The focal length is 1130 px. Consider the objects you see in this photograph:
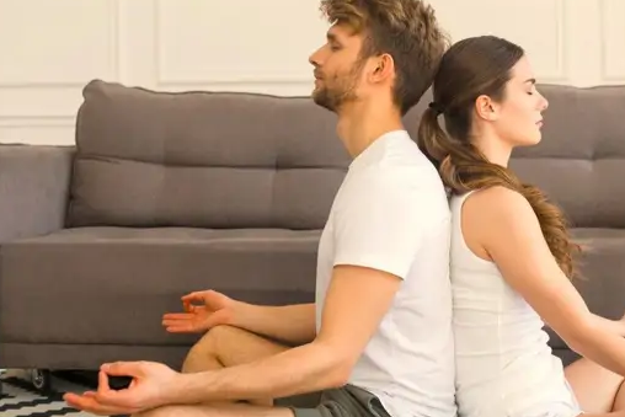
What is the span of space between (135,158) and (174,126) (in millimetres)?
147

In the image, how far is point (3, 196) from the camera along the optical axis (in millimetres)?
2899

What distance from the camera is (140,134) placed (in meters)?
3.36

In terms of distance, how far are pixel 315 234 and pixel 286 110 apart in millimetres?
563

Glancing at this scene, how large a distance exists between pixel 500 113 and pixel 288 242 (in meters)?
0.98

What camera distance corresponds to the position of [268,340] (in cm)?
208

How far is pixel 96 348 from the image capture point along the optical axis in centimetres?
280

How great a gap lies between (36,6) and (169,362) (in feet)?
9.04

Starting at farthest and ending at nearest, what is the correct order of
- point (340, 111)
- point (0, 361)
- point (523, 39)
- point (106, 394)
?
point (523, 39) → point (0, 361) → point (340, 111) → point (106, 394)

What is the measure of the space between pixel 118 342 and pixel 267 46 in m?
2.44

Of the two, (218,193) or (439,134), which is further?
(218,193)

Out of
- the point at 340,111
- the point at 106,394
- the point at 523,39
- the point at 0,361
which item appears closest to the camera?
the point at 106,394

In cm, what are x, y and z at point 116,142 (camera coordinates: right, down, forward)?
(-57, -19, 334)

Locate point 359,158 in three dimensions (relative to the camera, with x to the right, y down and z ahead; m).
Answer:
(0.08, -0.08, 1.81)

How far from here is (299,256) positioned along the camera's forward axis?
2.71 meters

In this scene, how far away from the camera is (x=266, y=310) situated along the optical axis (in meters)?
2.09

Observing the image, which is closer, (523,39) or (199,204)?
(199,204)

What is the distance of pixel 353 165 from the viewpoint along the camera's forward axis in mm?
1815

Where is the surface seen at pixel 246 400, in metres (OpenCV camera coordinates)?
(-0.11, 0.31, 1.86)

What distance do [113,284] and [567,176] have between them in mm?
1308

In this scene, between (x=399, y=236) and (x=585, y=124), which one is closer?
(x=399, y=236)

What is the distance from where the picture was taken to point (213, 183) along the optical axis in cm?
329

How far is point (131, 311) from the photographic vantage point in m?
2.77
